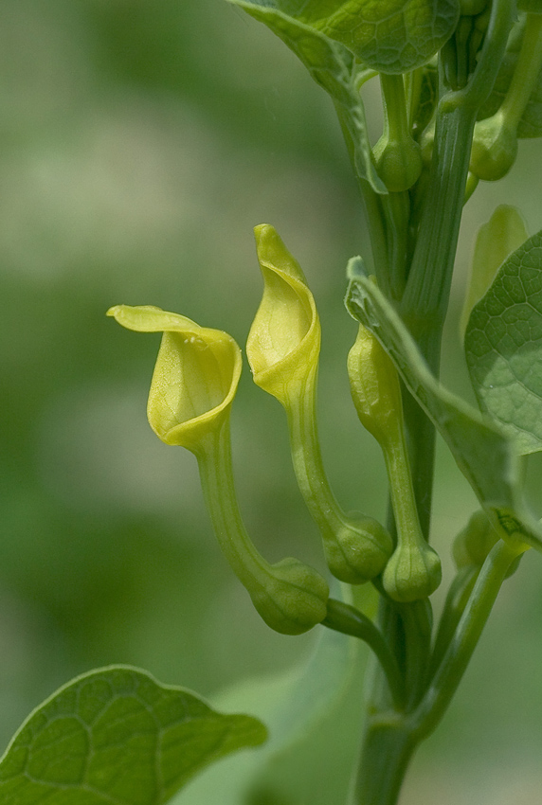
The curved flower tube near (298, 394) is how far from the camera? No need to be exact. 10 cm
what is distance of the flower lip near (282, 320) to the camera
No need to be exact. 10 cm
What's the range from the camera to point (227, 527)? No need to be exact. 10 cm
